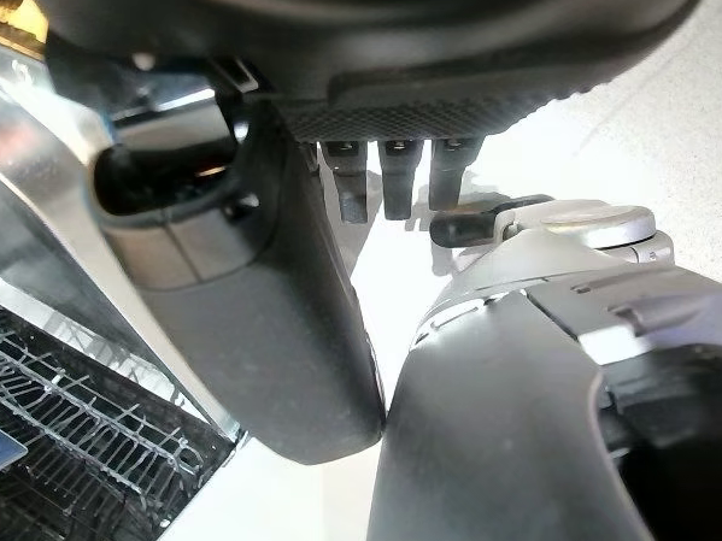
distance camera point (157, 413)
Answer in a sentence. The range from the camera to point (157, 413) is 55.8 centimetres.
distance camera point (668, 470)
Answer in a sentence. The range from the camera to point (668, 470) is 5.7 centimetres.
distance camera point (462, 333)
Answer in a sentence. The range from the camera to point (462, 333) is 8.6 centimetres.
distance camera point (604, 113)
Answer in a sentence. The range from the camera to point (604, 113) is 57.6 centimetres.
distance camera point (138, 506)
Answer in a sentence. The range from the camera to point (138, 506) is 46.4 centimetres.
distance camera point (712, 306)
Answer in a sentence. The range from the camera to point (712, 306) is 6.3 centimetres.
